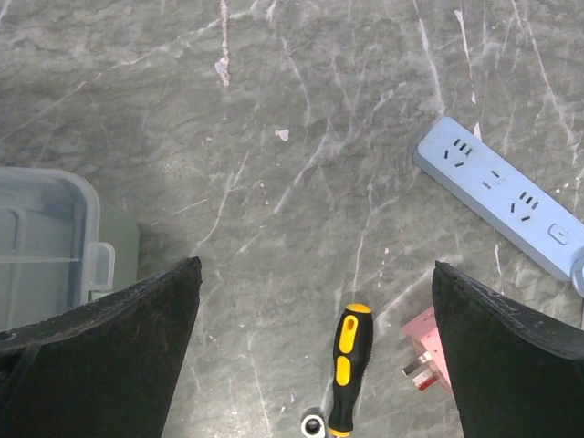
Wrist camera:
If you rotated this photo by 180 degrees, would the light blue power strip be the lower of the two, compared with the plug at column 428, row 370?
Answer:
yes
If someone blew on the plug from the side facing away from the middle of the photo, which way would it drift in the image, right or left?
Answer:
left
